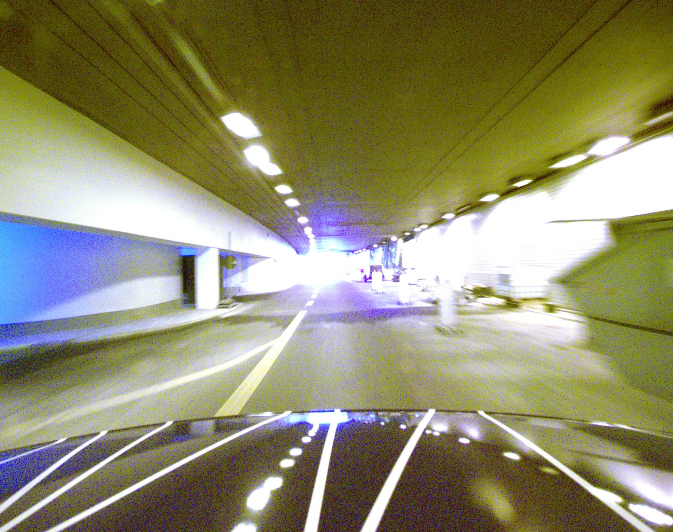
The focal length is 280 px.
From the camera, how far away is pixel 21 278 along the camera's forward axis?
6.64m

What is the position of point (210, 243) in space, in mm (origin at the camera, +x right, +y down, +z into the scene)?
(-4605, -814, 10196)

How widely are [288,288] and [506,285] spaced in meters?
17.1

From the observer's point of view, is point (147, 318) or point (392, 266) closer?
point (147, 318)

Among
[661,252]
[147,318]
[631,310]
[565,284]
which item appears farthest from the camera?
[147,318]

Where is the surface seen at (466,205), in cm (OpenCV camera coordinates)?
(615, -287, 1327)

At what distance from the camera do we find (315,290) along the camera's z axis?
20.3 metres

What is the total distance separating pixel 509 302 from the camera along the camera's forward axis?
9.34 m

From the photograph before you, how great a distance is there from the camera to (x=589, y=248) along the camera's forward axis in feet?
25.7

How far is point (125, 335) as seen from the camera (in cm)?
734

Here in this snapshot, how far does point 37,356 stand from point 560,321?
12.7 metres

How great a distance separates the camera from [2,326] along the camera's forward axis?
255 inches

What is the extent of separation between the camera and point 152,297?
30.5ft

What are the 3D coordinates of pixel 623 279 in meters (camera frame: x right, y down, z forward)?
(3.41, 0.16, 3.31)

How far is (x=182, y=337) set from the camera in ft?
23.9

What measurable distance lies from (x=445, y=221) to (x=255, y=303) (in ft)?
41.3

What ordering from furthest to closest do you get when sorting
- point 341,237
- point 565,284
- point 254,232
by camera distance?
point 341,237 > point 254,232 > point 565,284

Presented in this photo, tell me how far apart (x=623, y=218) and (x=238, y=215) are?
1341cm

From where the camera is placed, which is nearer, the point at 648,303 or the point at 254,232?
the point at 648,303

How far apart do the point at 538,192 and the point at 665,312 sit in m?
8.50

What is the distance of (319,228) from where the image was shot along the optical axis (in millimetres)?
19832

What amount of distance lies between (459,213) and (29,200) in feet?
53.0

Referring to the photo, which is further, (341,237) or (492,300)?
(341,237)
